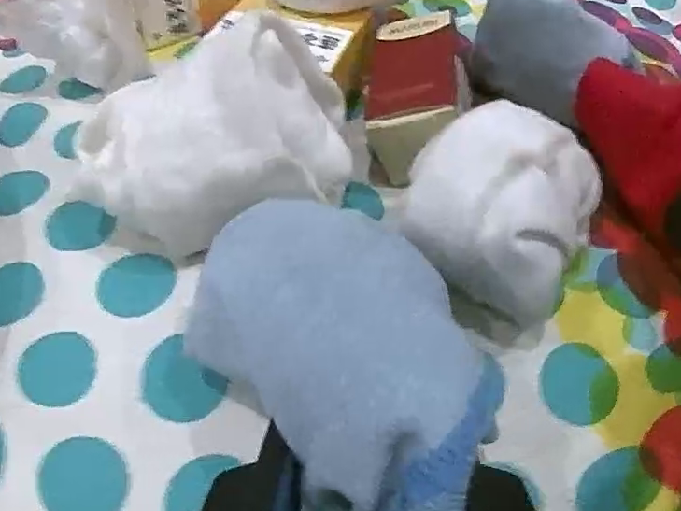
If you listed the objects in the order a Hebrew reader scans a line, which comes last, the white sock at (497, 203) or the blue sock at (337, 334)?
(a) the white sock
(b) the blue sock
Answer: (b) the blue sock
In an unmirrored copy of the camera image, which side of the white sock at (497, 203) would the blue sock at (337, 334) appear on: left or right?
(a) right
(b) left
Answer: (b) left
